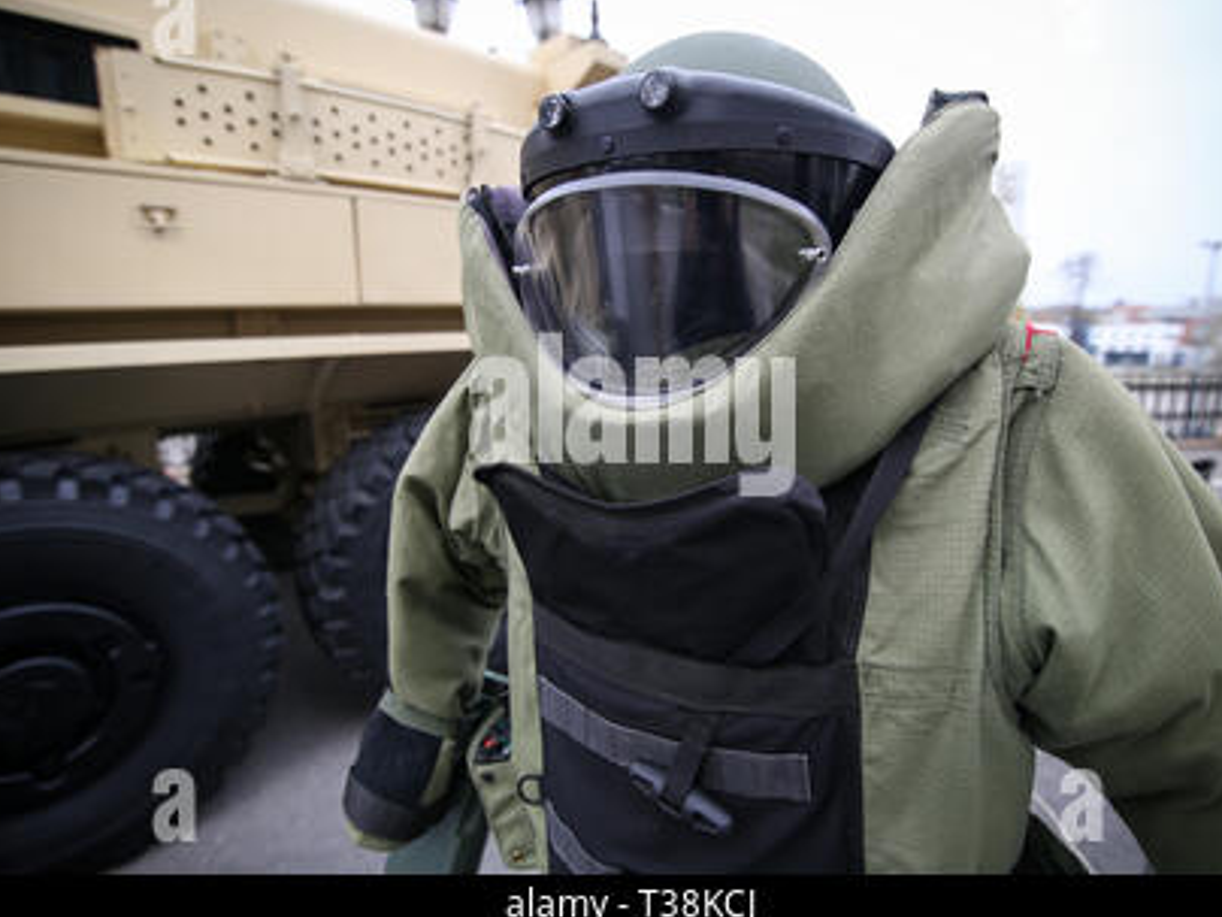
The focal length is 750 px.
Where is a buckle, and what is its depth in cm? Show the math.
Position in the image: (691, 803)
Endpoints: (627, 770), (730, 830)
Apparent size = sqrt((730 - 627)**2 + (830 - 770)**2) = 119 px
Actual size ~ 9.2 cm
Depth = focal length * actual size / apparent size = 750 * 9.2 / 119 = 58.0 cm
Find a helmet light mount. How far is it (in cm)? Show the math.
Position in the image: (709, 137)
Endpoints: (539, 122), (893, 152)
Apparent size = sqrt((893 - 539)**2 + (152 - 122)**2) = 355 px
Actual size ~ 28.7 cm
Depth = focal length * actual size / apparent size = 750 * 28.7 / 355 = 60.6 cm
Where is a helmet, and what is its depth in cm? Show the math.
Position in the image: (685, 207)
Endpoints: (539, 331), (827, 77)
Apparent size = sqrt((827 - 539)**2 + (331 - 77)**2) = 384 px
Actual size ~ 32.1 cm
Depth = focal length * actual size / apparent size = 750 * 32.1 / 384 = 62.7 cm
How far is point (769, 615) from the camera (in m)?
0.570
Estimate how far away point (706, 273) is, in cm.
63.3
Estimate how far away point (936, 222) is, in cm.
55.5
